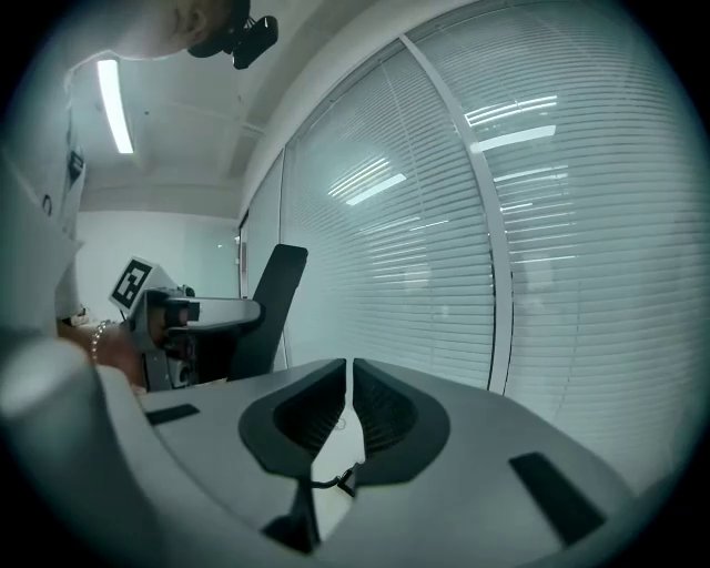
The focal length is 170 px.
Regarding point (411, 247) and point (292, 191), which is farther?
point (292, 191)

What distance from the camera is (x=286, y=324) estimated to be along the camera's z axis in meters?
0.986

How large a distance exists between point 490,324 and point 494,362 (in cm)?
8.3

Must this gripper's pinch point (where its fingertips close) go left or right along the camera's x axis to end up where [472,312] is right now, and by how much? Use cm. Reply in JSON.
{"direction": "right", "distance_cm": 27.7}

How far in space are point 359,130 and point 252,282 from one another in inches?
62.61

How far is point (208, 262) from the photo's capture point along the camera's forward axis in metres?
2.037

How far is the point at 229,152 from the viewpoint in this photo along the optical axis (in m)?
1.819

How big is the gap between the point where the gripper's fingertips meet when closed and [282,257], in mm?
145

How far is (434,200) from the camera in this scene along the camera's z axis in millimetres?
391

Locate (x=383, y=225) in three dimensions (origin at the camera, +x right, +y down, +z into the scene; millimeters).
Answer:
(86, -175, 506)

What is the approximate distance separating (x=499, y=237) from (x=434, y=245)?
159 millimetres

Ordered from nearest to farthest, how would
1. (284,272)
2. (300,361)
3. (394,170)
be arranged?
(284,272), (394,170), (300,361)

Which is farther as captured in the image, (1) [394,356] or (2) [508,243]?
(1) [394,356]

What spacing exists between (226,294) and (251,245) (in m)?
1.215

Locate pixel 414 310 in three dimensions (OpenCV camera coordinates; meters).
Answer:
(0.162, 0.079, 0.445)

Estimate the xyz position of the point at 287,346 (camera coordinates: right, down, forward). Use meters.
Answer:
(-0.433, 0.417, 0.990)

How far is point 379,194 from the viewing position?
0.510m

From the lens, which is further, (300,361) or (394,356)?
(300,361)

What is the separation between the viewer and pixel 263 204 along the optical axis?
4.414 feet

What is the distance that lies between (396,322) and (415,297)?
0.096 metres

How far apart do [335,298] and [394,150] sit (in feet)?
1.896

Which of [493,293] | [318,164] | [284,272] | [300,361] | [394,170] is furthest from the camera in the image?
[300,361]

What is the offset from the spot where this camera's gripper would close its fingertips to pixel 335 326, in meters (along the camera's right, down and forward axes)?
(-0.075, 0.132, 0.561)

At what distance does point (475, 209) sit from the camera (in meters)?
0.323

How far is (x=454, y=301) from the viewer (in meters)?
0.370

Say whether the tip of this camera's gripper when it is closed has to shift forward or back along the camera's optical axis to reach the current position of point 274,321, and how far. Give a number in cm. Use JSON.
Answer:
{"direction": "forward", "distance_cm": 5.9}

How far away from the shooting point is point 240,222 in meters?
2.285
